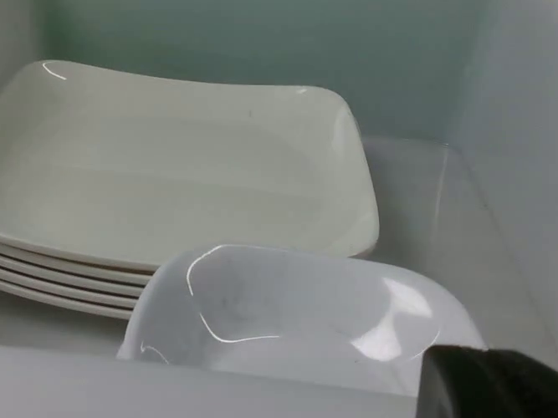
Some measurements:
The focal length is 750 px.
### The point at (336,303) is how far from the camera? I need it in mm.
299 millimeters

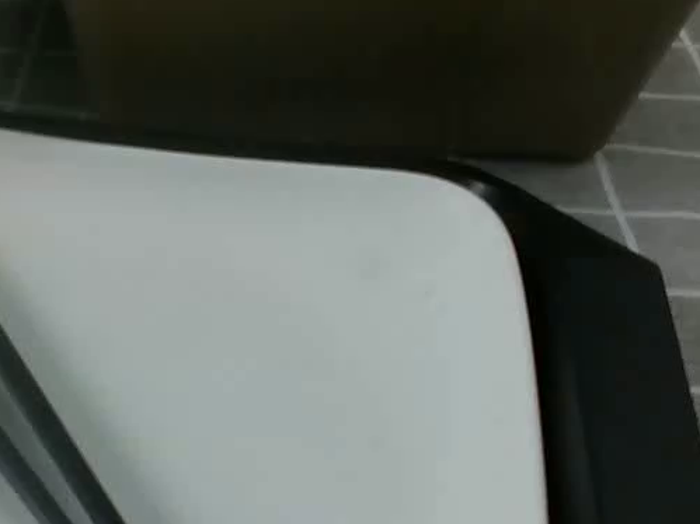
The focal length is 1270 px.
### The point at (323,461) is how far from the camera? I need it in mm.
300 millimeters

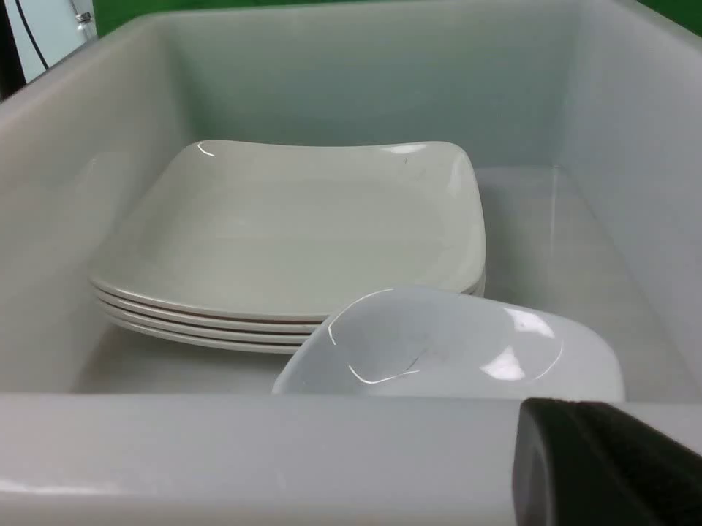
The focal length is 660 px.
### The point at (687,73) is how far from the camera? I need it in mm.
384 millimeters

